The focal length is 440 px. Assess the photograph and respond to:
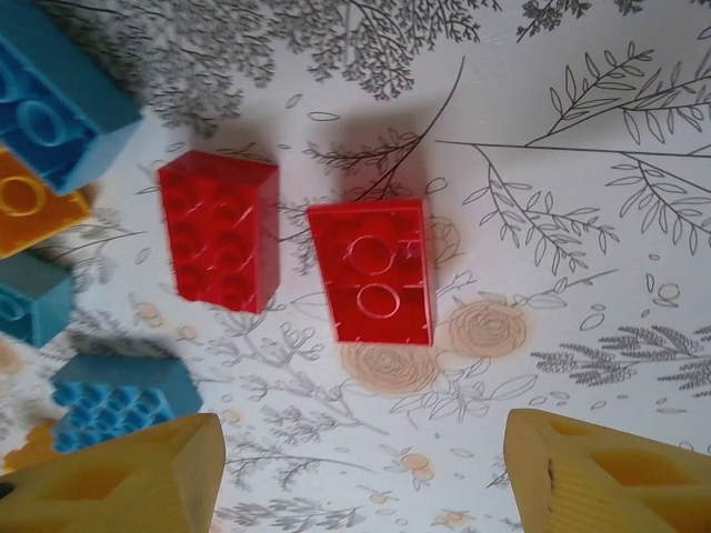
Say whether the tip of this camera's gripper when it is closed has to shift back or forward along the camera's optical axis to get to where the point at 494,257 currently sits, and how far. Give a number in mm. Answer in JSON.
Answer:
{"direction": "forward", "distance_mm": 46}

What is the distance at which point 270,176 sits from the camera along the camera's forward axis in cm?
13.2

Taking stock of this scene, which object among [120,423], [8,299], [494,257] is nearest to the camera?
[494,257]

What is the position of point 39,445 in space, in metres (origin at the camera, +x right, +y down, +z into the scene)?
(-0.188, 0.106, 0.252)

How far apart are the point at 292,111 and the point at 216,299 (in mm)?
67

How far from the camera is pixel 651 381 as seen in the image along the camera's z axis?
0.151 metres

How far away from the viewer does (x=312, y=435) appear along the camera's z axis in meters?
0.212

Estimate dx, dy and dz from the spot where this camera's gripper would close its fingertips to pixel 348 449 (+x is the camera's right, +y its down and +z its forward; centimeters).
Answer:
(-0.6, 5.4, 11.8)

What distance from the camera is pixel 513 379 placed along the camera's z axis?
0.164 metres

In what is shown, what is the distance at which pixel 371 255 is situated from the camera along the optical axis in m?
0.122

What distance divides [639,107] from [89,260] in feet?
0.661

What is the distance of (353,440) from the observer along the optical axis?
20.7cm

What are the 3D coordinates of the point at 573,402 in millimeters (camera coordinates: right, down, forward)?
(82, 52, 164)

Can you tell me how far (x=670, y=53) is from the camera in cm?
10.1

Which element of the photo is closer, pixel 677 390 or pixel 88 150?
pixel 88 150

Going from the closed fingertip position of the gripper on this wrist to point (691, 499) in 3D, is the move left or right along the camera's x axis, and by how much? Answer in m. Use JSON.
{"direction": "right", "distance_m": 0.044}

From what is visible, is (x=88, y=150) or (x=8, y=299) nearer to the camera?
(x=88, y=150)

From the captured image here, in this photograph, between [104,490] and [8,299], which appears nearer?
[104,490]

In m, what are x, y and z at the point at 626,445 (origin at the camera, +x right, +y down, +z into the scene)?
(0.045, 0.030, 0.072)

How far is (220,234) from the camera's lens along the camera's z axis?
5.21 inches

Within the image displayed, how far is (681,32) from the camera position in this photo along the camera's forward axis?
98mm

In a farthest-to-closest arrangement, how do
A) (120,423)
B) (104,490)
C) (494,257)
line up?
(120,423) > (494,257) > (104,490)

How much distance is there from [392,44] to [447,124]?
25 mm

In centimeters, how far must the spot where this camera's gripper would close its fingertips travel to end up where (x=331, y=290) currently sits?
4.8

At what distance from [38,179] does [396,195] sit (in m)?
0.122

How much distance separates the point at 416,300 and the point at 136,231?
11.3 centimetres

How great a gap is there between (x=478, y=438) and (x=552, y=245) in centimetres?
9.7
